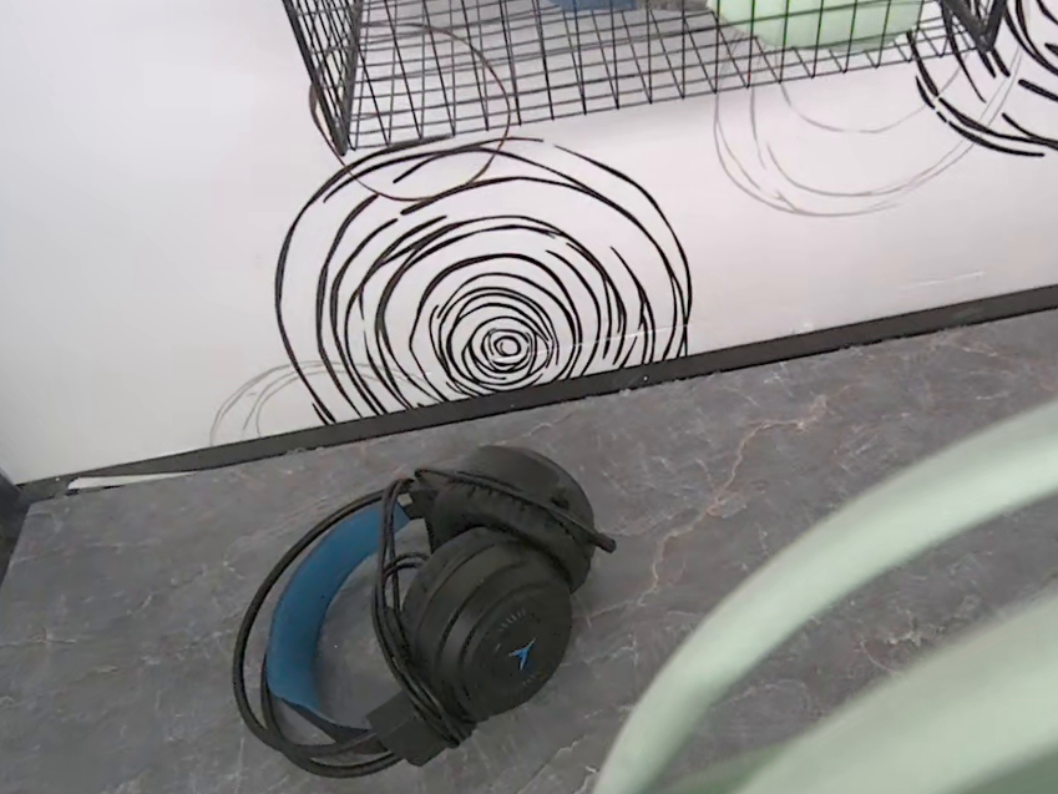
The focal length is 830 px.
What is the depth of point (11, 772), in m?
0.52
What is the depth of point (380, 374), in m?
0.67
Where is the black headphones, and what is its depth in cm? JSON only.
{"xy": [472, 635], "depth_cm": 44.1}
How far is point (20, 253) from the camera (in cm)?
56.5
